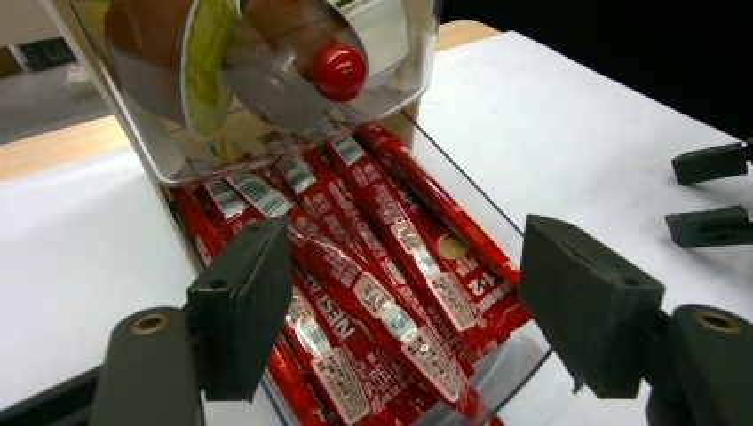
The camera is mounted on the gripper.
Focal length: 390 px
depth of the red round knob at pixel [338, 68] 11.5 cm
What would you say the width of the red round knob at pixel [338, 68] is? 1.6 cm
